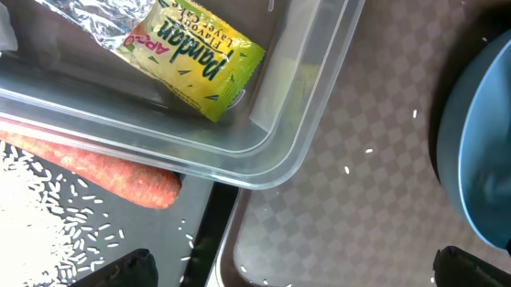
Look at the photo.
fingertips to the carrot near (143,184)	0.118 m
